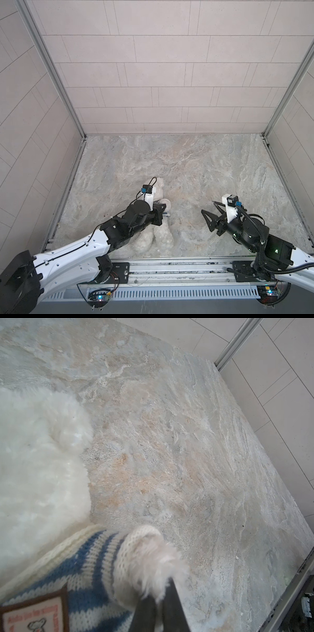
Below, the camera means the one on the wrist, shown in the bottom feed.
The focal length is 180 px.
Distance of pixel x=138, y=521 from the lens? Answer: 0.252 metres.
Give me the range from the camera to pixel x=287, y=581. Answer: 0.365 metres.
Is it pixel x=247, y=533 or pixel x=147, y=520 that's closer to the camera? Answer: Pixel x=147, y=520.
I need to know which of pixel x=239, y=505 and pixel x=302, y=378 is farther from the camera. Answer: Pixel x=302, y=378.
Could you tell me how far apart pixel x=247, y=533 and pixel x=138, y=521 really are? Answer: 0.254 metres.
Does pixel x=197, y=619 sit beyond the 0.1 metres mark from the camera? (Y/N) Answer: Y.
